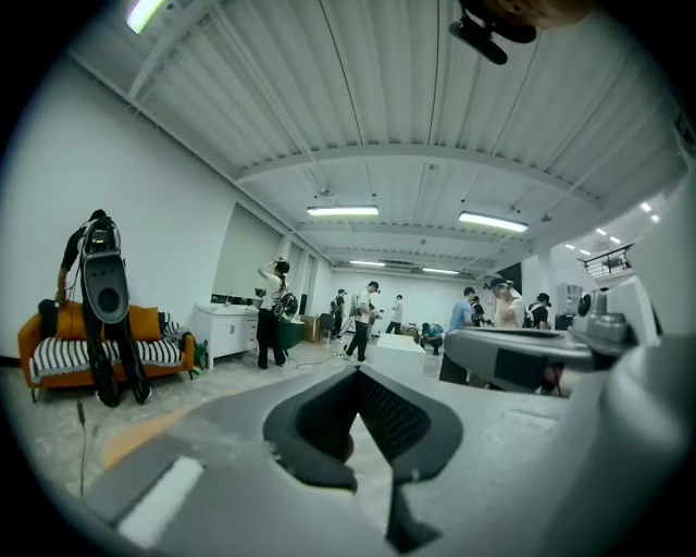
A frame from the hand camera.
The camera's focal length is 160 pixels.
Q: What depth would a depth sensor at the camera report for the spot at (449, 288)? Use feet.
A: It's 16.1 ft away.
Q: For this image, determine the depth of the spot at (288, 245). Use feet.
A: Depth: 13.0 ft.
Q: what depth is the spot at (420, 362) at
Use feet.
A: 7.1 ft.
Q: Is the spot at (467, 283) more than 8.3 ft from where the picture was taken? Reply YES or NO.
A: YES
